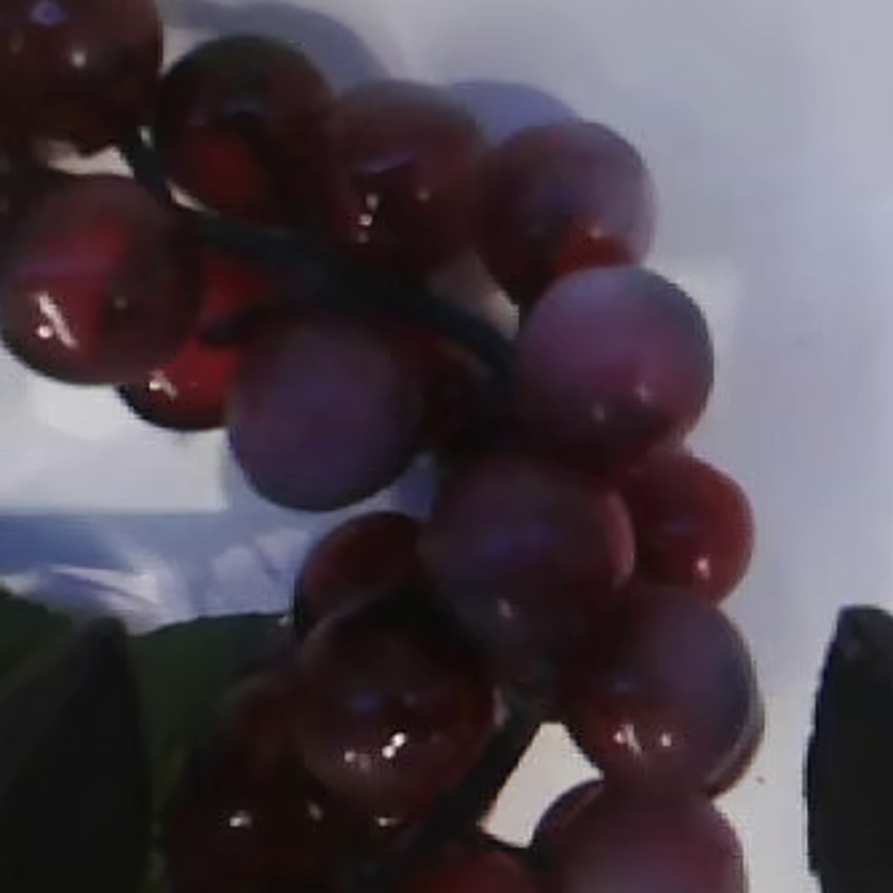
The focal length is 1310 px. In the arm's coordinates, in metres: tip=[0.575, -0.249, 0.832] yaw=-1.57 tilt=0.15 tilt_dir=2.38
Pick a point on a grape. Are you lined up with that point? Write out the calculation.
Grape: pixel (426, 589)
Where the gripper would land: (468, 649)
Gap right in the picture ≈ -0.004 m
Gap up in the picture ≈ 0.008 m
Picture right, in the arm's axes = (cos(yaw), sin(yaw)) = (cos(-1.57), sin(-1.57)) = (0.001, -1.000)
Picture up, in the arm's axes = (-sin(yaw), cos(yaw)) = (1.000, 0.001)
Move = gap right × picture right + gap up × picture up = -0.004 × (0.001, -1.000) + 0.008 × (1.000, 0.001) = (0.008, 0.004) m
Target = tip + move = (0.575, -0.249) + (0.008, 0.004) = (0.583, -0.245) m
Distance to move = √(0.008² + 0.004²) = 0.009 m
Lined up (within 0.02 m)? 0.009 < 0.02, so yes
